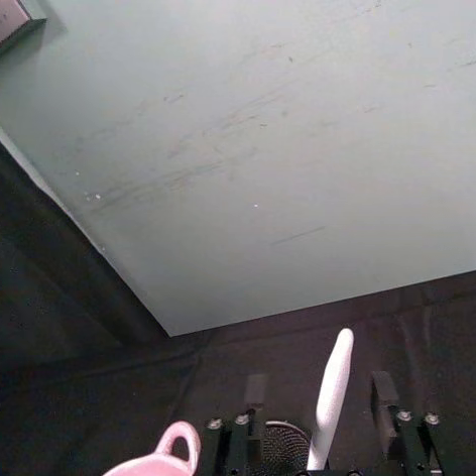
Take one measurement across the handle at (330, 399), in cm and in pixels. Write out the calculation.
Physical size ≈ 1.1 cm
Opposite edges: (318, 396), (343, 402)
Size in the image = √((343 - 318)² + (402 - 396)²) = 26 px
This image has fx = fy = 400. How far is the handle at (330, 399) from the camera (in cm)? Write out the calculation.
Distance from the camera = focal length · physical size / size in the image = 400 · 1.1 / 26 = 16.9 cm
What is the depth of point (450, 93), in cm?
60.3
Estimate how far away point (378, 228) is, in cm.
75.2
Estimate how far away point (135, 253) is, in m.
0.910
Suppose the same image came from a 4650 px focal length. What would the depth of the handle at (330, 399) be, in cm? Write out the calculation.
Distance from the camera = focal length · physical size / size in the image = 4650 · 1.1 / 26 = 196.7 cm
